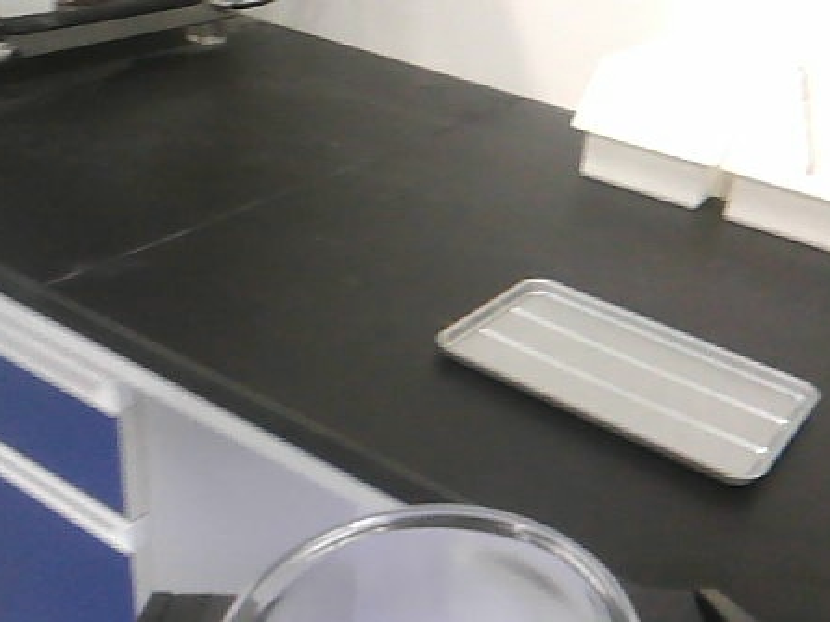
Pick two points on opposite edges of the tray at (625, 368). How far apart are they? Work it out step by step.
Physical size: about 23.8 cm
Edge pixels: (483, 304), (787, 441)
Size in pixels = sqrt((787 - 483)^2 + (441 - 304)^2) = 333 px
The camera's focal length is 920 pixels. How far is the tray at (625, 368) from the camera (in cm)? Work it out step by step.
Distance from the camera = focal length * physical size / size in pixels = 920 * 23.8 / 333 = 65.8 cm
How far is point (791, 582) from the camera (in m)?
0.49
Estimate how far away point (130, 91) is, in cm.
109.9
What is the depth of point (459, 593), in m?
0.13
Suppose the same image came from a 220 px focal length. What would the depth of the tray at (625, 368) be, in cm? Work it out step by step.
Distance from the camera = focal length * physical size / size in pixels = 220 * 23.8 / 333 = 15.7 cm
